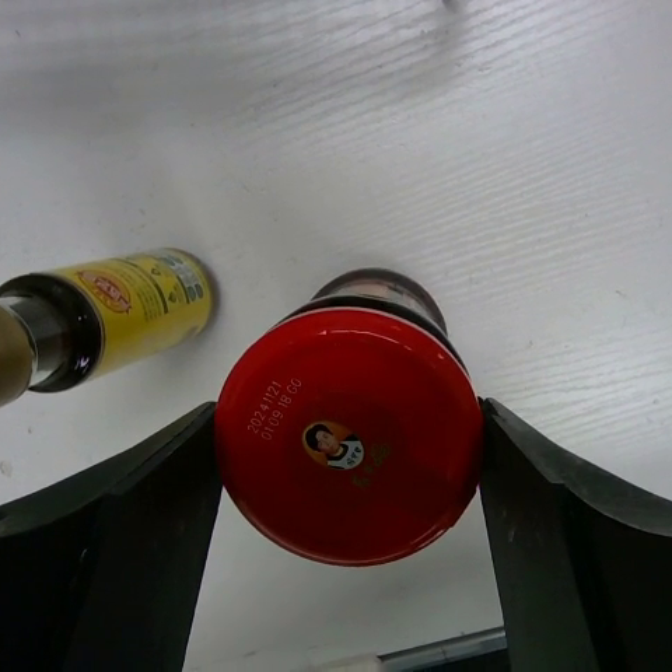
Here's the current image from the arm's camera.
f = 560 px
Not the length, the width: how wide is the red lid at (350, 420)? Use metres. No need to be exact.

0.06 m

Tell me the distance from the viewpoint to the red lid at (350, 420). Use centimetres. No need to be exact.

12 cm

